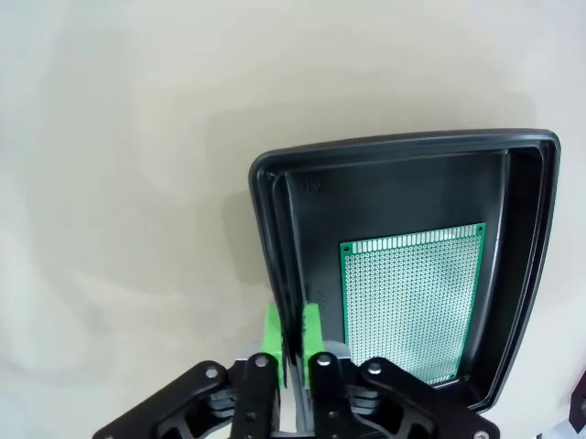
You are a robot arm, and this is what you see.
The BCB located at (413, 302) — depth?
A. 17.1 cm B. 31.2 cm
A.
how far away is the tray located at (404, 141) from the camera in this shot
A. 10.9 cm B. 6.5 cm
A.
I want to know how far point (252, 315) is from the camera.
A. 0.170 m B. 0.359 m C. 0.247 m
A.
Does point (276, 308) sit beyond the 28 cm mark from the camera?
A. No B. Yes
A.
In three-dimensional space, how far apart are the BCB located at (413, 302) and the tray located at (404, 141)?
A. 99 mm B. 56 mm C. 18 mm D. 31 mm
A.
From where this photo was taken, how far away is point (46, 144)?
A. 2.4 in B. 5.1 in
B.
